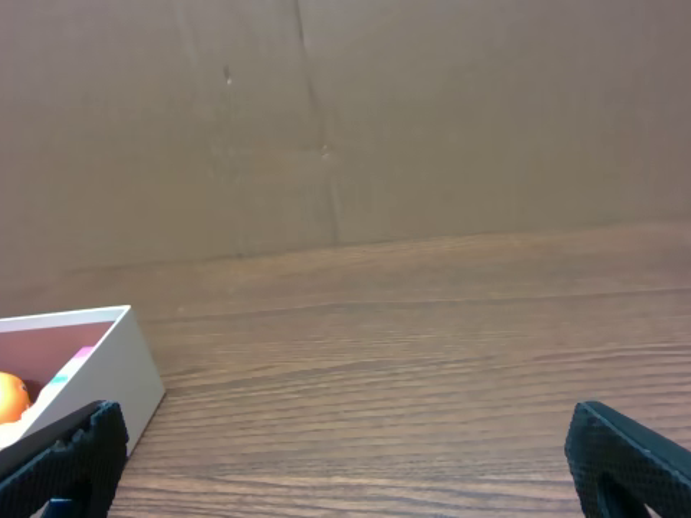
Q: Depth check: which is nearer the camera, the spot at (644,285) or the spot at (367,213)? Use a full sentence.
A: Of the spot at (644,285) and the spot at (367,213), the shallower in depth is the spot at (644,285).
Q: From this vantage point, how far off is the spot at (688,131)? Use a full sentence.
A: Measured from the camera, the spot at (688,131) is 20.9 inches away.
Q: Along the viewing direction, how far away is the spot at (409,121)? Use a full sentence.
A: The camera is separated from the spot at (409,121) by 22.1 inches.
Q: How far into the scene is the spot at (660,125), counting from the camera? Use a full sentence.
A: The camera's distance to the spot at (660,125) comes out to 20.9 inches.
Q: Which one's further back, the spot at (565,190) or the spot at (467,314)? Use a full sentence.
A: Between the spot at (565,190) and the spot at (467,314), the greater distance from the camera belongs to the spot at (565,190).
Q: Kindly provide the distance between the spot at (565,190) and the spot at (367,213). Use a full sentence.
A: A straight line from the spot at (565,190) to the spot at (367,213) would be 9.7 inches long.
